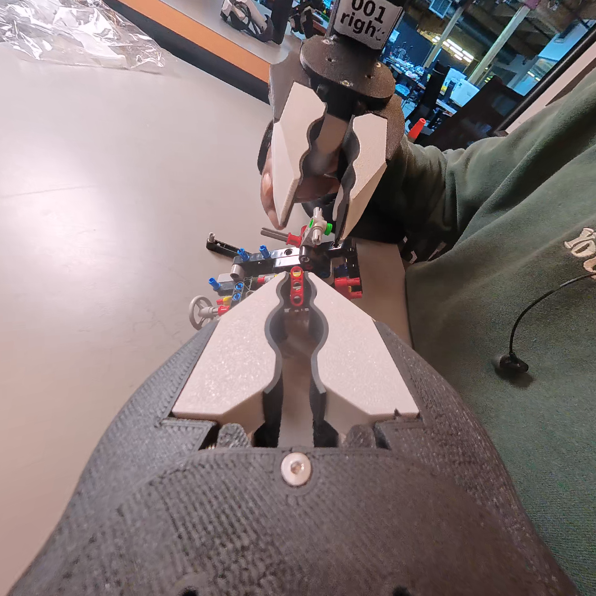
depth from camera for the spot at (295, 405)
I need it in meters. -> It's roughly 0.182 m from the lens.
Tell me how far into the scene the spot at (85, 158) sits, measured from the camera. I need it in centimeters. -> Maybe 24.4 cm.
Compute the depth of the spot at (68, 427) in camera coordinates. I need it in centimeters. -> Depth: 12.9 cm.
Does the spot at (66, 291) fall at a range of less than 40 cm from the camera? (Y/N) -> Y
